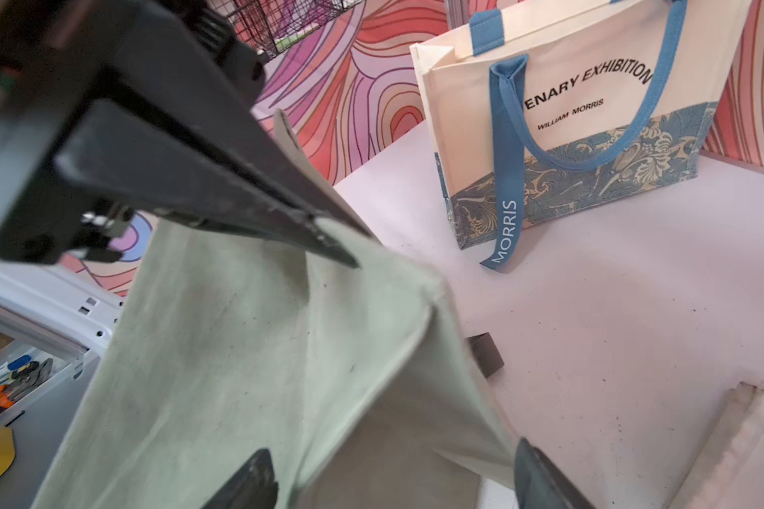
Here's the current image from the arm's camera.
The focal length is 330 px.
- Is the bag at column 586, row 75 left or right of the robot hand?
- Right
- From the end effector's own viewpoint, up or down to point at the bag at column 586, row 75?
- Up
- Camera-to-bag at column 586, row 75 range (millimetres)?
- 382 millimeters
